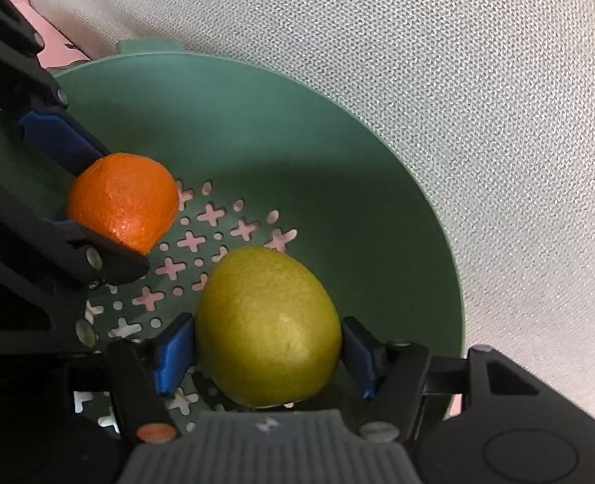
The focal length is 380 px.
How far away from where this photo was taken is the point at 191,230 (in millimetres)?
196

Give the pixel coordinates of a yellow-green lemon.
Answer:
(266, 326)

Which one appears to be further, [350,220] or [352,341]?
[350,220]

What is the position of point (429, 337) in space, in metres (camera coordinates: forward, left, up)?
(0.141, -0.053, -0.038)

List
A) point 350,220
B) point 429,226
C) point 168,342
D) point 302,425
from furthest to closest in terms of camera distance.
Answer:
point 350,220, point 429,226, point 168,342, point 302,425

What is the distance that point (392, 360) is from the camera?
0.328ft

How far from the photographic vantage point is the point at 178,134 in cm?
18.5

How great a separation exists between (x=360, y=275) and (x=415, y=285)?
0.031 metres

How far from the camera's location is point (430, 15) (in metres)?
0.160

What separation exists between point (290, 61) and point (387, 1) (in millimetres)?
66

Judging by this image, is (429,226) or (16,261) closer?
(16,261)

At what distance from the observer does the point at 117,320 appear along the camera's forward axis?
15.8 cm

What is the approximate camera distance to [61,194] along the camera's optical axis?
0.149 meters

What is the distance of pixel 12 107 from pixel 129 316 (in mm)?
106

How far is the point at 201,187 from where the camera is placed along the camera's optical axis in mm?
207

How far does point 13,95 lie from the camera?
0.093 m

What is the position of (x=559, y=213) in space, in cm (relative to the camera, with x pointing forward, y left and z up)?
(17.5, -14.8, 1.5)

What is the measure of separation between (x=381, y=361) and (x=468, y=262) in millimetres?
141
